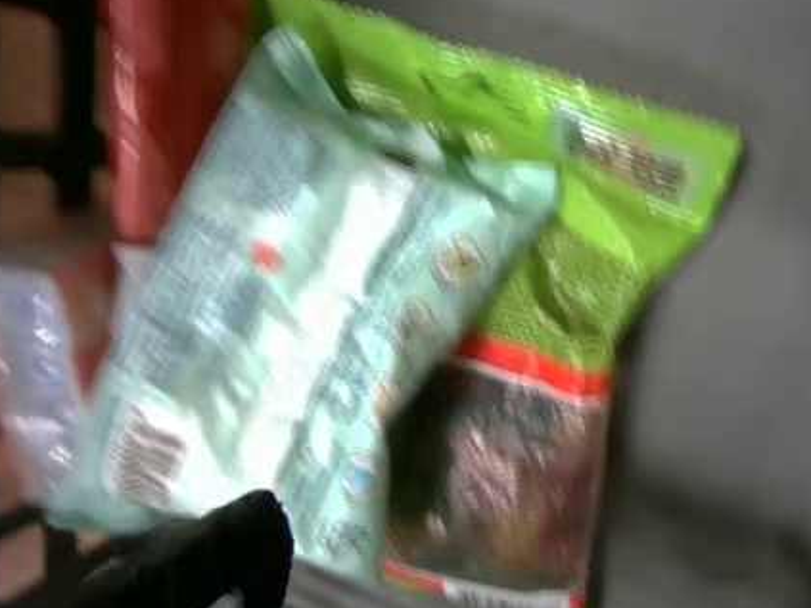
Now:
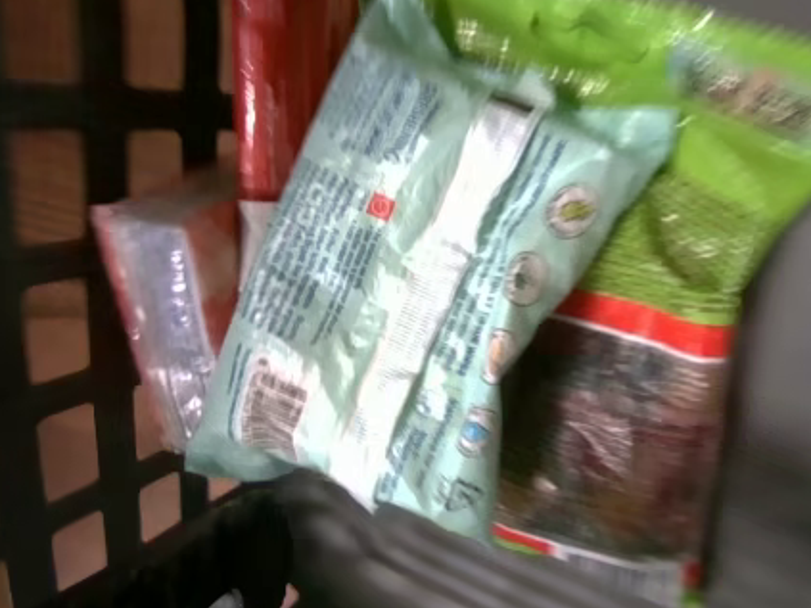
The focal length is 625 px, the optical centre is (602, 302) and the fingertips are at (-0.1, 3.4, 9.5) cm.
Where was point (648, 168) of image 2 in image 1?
[531, 222]
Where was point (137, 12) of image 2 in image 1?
[5, 52]
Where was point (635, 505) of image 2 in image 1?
[524, 541]
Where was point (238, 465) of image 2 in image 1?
[108, 516]
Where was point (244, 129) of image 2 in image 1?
[120, 174]
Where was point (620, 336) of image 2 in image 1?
[507, 381]
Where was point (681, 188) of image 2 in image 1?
[564, 241]
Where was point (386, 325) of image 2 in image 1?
[269, 372]
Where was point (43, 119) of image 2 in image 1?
out of view
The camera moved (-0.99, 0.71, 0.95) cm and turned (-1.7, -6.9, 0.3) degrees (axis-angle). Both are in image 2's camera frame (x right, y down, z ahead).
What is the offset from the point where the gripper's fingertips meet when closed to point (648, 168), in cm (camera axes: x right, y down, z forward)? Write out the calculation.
Same point in image 1: (531, 222)
Lens distortion: small
Without the rotation = (531, 222) rotated by (1.7, 6.9, -0.3) degrees = (606, 204)
Parallax in x = 606 - 648 = -42 px
Pixels from centre = 606 - 602 = 4 px
Depth = (focal length * move right - pixels from centre * move ahead) / parallax = (625 * (-0.99) - 4 * 0.95) / (-42) = (-618.75 - 3.8) / (-42) = -622.55 / (-42) = 14.8 cm
Right of the camera = (x - centre x) * depth / focal length = (648 - 602) * 14.8 / 625 = 1.1 cm
Down from the camera = (y - centre y) * depth / focal length = (168 - 302) * 14.8 / 625 = -3.2 cm
From the fingertips = (right, down, depth) - fingertips = (1.1, -3.2, 14.8) - (-0.1, 3.4, 9.5) = (1.2, -6.6, 5.3) cm
If I closed now, would that point be between the fingertips? no
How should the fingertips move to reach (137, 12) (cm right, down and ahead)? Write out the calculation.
Same point in image 1: (5, 52)
Lens distortion: small
Without the rotation = (5, 52) rotated by (1.7, 6.9, -0.3) degrees = (128, 59)
Parallax in y = 59 - 12 = 47 px
Pixels from centre = 59 - 302 = -243 px
Depth = (focal length * move down - pixels from centre * move ahead) / parallax = (625 * 0.71 - (-243) * 0.95) / 47 = (443.75 - (-230.85)) / 47 = 674.6 / 47 = 14.4 cm
Right of the camera ≈ -10.9 cm
Down from the camera ≈ -6.8 cm
From the fingertips = (right, down, depth) - fingertips = (-10.9, -6.8, 14.4) - (-0.1, 3.4, 9.5) = (-10.8, -10.2, 4.9) cm
If I closed now, would that point be between the fingertips? no
